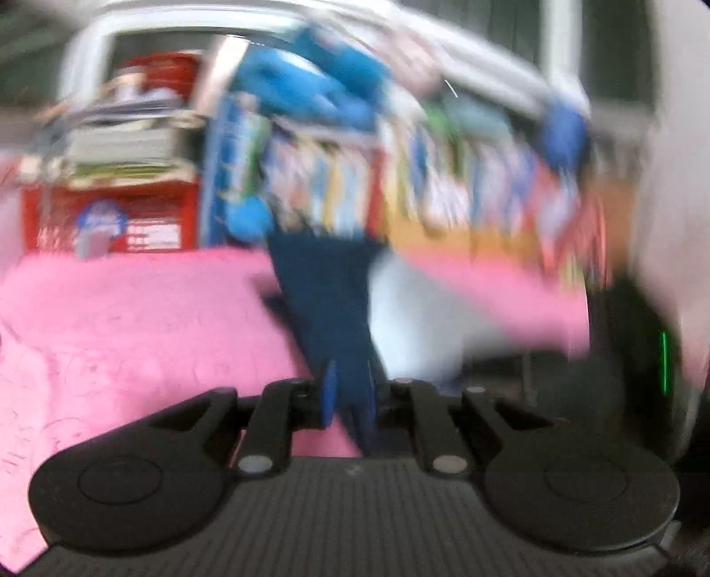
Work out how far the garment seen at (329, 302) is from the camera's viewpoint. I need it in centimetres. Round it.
31

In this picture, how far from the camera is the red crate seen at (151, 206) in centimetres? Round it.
47

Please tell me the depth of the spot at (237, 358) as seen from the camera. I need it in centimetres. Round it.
29

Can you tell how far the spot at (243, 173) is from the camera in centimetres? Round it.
53

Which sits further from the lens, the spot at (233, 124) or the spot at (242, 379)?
spot at (233, 124)

